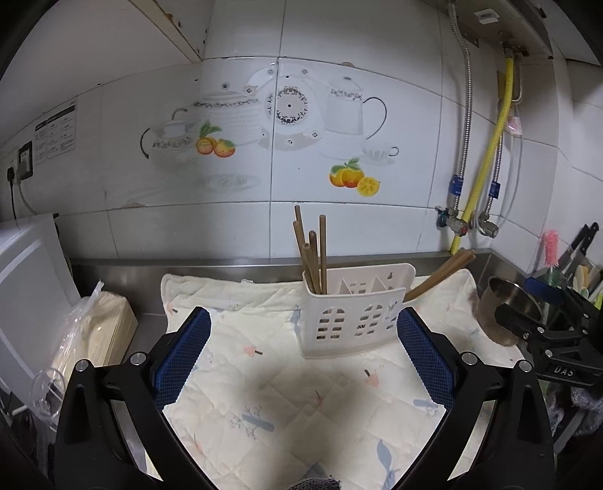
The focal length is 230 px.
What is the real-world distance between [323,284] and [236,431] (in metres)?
0.240

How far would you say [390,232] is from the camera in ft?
1.523

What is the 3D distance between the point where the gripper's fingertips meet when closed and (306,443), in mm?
244

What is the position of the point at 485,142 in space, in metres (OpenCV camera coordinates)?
(0.452, -0.252, 0.404)

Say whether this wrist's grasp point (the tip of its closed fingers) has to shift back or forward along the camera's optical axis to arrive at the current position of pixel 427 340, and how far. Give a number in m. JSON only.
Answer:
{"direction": "back", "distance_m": 0.050}

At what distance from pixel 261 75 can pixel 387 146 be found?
0.253m

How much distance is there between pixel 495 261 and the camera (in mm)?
517

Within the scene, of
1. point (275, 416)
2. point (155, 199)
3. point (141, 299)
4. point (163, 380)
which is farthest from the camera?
point (141, 299)

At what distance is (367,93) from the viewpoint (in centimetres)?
33.2

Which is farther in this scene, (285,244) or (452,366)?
(285,244)

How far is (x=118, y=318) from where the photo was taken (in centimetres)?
30.9

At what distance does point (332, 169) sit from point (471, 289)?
0.511 m

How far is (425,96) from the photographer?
1.128 feet

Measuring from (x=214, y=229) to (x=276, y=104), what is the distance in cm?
23.8

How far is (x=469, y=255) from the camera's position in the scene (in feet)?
0.879

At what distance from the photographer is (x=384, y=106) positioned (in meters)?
0.346

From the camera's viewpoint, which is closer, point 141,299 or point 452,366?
point 452,366

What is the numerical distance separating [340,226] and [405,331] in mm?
345

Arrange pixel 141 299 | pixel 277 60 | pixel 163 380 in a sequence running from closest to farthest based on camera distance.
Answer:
pixel 163 380
pixel 277 60
pixel 141 299

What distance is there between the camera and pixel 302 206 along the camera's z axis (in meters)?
0.405

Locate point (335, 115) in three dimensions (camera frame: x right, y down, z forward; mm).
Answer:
(53, -213, 344)

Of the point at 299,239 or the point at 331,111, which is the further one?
the point at 331,111

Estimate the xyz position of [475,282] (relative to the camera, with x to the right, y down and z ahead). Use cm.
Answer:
(53.4, 12.0, 57.0)

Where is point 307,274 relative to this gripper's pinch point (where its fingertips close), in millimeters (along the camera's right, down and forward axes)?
(4, 4, 157)

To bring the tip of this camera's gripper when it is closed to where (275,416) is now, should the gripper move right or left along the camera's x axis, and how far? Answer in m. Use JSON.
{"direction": "left", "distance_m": 0.039}

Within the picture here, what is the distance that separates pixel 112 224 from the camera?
0.342 metres

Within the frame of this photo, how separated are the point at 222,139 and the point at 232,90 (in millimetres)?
83
